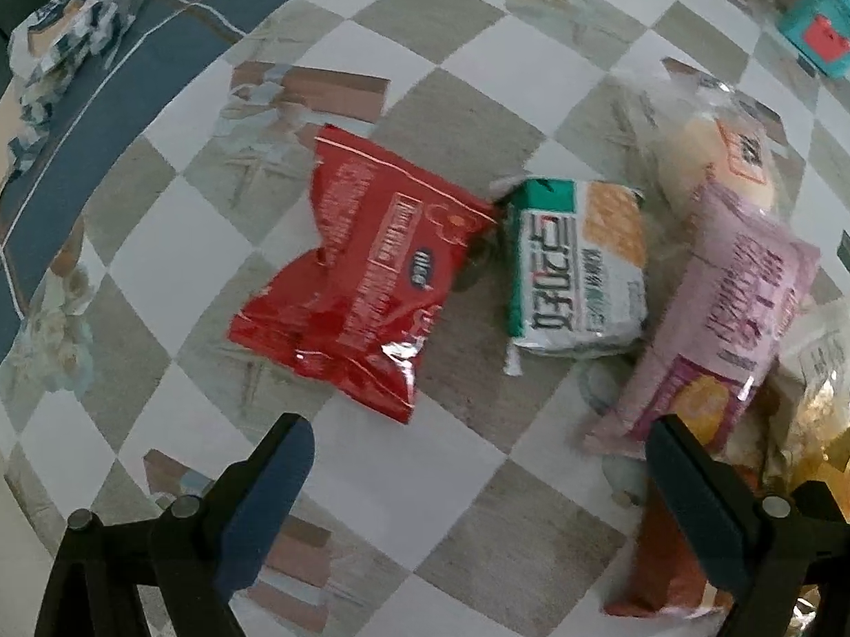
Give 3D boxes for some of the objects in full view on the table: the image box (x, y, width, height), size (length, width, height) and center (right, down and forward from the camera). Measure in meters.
red snack packet: [229, 126, 266, 297], [0.084, 0.068, 0.038], [-0.022, -0.017, 0.146] m

